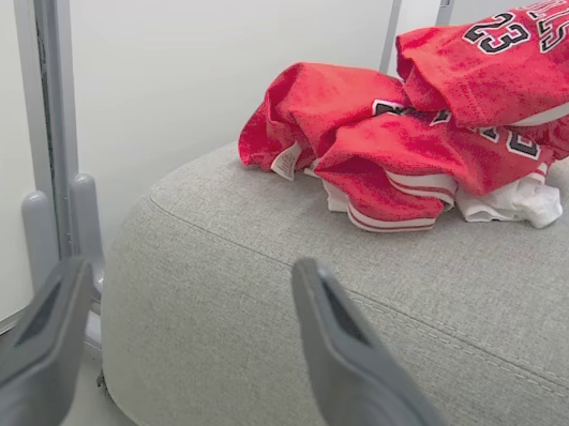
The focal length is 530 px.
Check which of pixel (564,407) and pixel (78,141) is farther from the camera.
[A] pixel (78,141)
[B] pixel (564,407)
A
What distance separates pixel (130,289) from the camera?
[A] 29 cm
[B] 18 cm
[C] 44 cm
C
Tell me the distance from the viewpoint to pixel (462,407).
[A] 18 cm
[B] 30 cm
B
